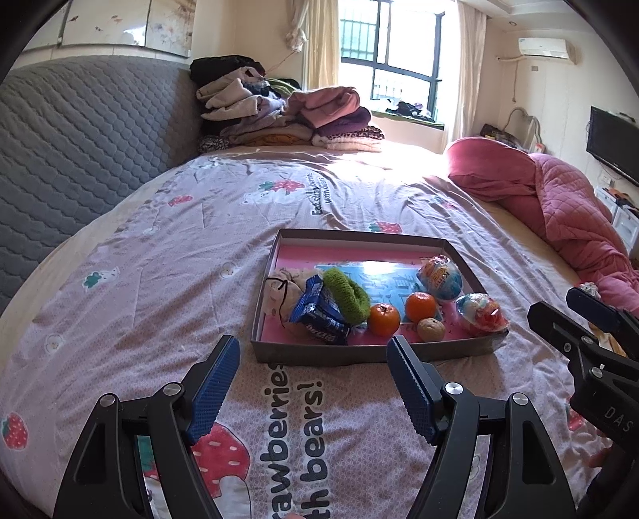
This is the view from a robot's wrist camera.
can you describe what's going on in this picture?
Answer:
a robot or hand-held gripper's black jaws are over a bed with a printed sheet, where a tray holds oranges, a blue packet and other small items, with folded clothes and a pink quilt behind it.
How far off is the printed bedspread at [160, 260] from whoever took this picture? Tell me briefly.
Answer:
The camera is separated from the printed bedspread at [160, 260] by 34.9 centimetres.
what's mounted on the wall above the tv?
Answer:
a white air conditioner
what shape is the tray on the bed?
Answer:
roughly rectangular
